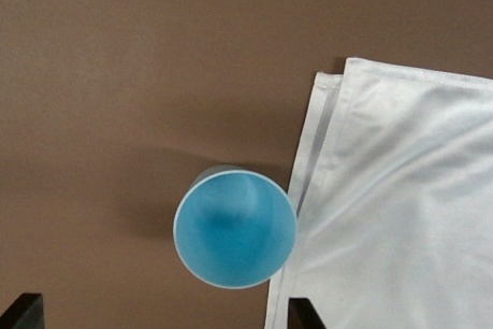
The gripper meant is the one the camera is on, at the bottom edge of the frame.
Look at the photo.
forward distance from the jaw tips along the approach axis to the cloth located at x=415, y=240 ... 7 inches
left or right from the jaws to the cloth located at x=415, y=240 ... right
